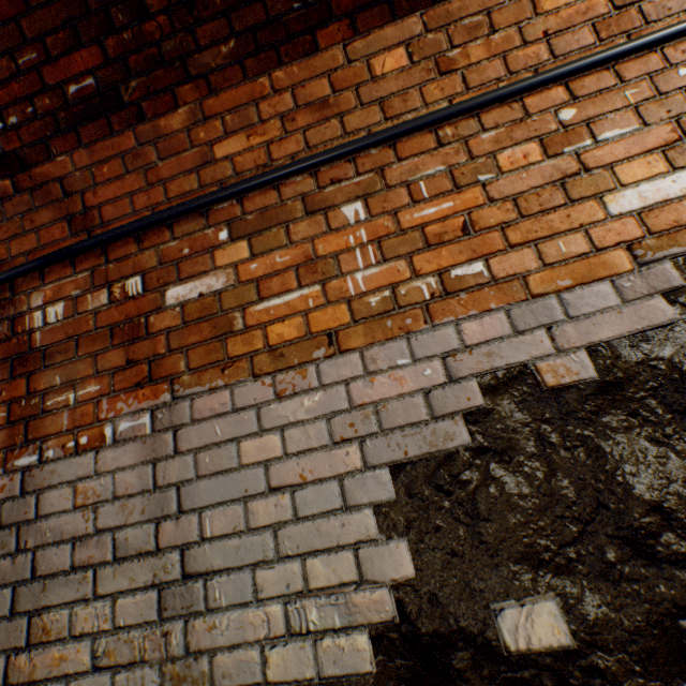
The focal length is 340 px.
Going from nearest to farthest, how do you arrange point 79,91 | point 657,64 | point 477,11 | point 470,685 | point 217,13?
point 470,685
point 657,64
point 477,11
point 217,13
point 79,91

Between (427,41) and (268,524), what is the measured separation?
181cm

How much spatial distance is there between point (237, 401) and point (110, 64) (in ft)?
5.07

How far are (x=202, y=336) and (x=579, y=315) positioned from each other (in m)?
1.25

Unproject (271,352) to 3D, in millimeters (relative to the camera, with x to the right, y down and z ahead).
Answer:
(-248, 32, 1195)

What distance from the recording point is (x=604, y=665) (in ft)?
2.58

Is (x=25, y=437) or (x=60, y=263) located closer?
(x=25, y=437)

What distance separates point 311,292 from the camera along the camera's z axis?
1224 millimetres

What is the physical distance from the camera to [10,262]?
5.01 ft

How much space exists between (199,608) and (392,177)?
5.05ft

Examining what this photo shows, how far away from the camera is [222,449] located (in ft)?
3.71

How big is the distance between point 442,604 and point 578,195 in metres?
1.29

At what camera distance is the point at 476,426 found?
0.99m

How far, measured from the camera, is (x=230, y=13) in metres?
1.39

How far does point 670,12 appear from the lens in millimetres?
1189

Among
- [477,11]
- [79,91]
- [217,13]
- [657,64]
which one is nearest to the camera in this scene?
[657,64]

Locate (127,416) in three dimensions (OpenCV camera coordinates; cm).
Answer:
(-78, 27, 124)

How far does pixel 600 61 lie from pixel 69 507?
2.38m

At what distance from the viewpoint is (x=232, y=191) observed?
4.34 ft

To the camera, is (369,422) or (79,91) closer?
(369,422)

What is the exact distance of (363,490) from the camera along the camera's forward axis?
99 centimetres

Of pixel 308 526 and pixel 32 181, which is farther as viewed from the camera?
pixel 32 181

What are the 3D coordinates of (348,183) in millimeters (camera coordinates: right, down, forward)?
(22, -602, 1297)
